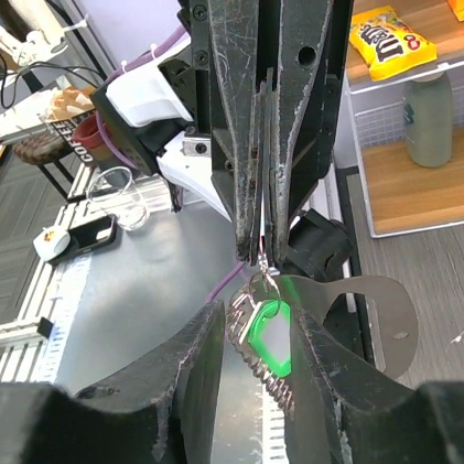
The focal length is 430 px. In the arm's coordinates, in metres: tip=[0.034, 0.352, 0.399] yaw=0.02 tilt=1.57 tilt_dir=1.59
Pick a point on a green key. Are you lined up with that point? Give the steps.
Green key: pixel (268, 332)
Going straight down, the gripper lands at: (267, 337)
Offset right in the picture ≈ 0.000 m
Offset up in the picture ≈ 0.003 m
Picture right, in the arm's axes = (cos(yaw), sin(yaw)) = (cos(0.02), sin(0.02)) = (1.000, 0.020)
Picture up, in the arm's axes = (-sin(yaw), cos(yaw)) = (-0.020, 1.000)
Move = offset right × picture right + offset up × picture up = 0.000 × (1.000, 0.020) + 0.003 × (-0.020, 1.000) = (0.000, 0.003) m
New position = tip + move = (0.034, 0.352) + (0.000, 0.003) = (0.034, 0.355) m
Length of the move = √(0.000² + 0.003²) = 0.003 m
Lined up (within 0.02 m)? 0.003 < 0.02, so yes
